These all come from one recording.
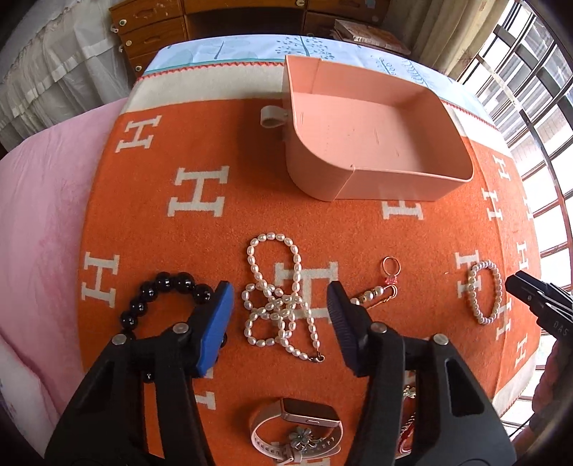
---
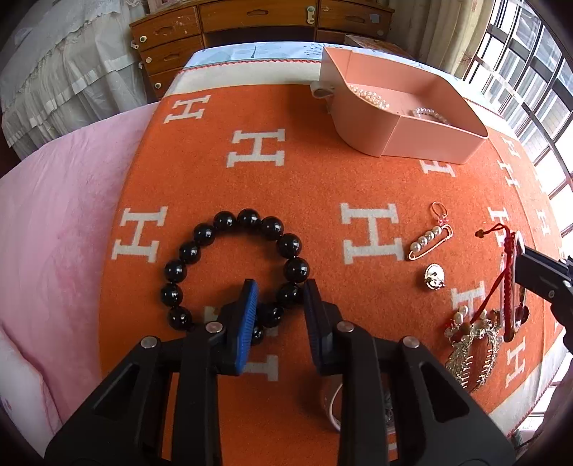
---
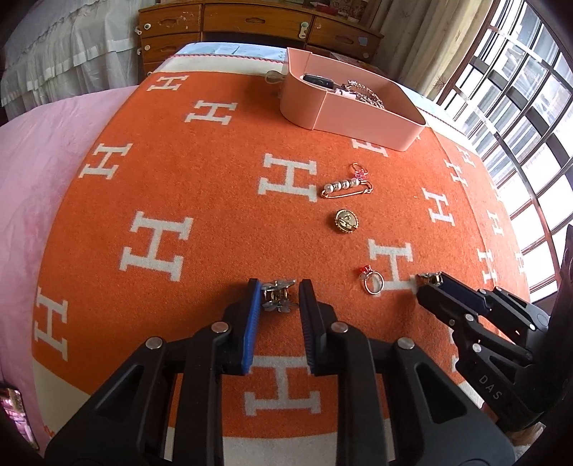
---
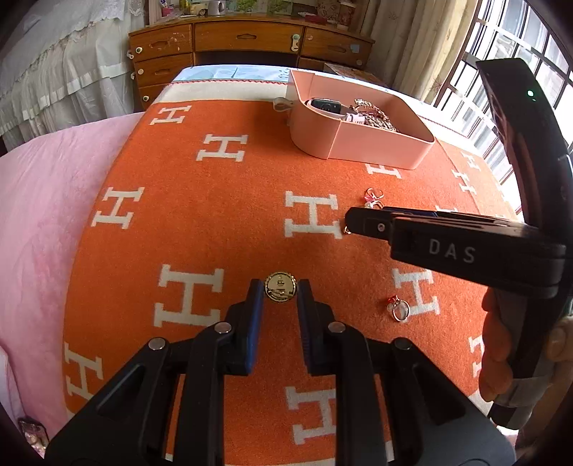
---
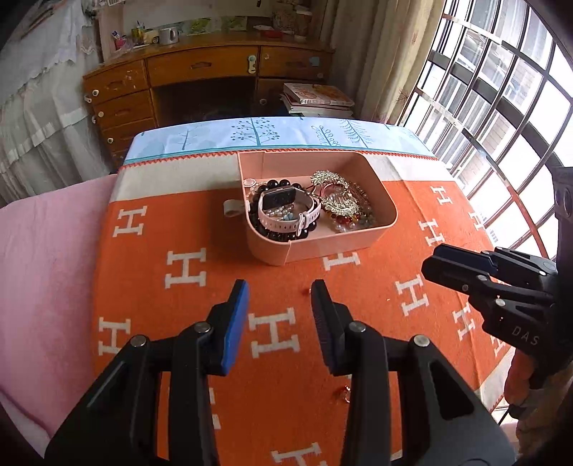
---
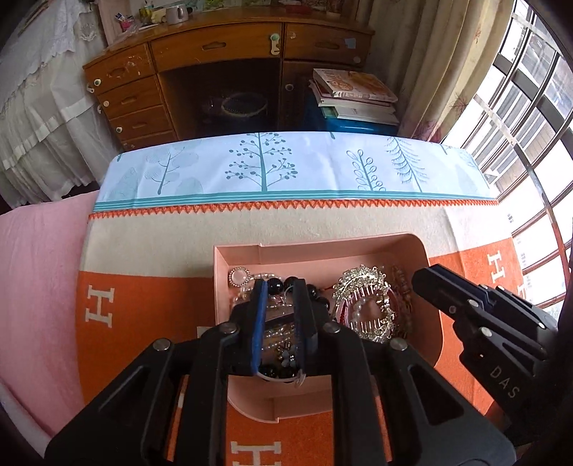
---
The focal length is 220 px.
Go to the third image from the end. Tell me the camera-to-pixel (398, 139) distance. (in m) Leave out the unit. 0.193
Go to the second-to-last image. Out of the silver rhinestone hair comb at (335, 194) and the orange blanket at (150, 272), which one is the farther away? silver rhinestone hair comb
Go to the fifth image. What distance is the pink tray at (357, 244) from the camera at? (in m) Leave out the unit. 0.239
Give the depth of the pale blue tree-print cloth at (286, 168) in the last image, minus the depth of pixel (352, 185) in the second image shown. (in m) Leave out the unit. 0.095
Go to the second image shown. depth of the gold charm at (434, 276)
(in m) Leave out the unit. 0.124
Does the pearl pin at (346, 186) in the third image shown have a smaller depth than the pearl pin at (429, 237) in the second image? no
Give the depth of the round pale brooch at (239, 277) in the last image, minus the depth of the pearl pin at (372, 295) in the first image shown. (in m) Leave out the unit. 0.043
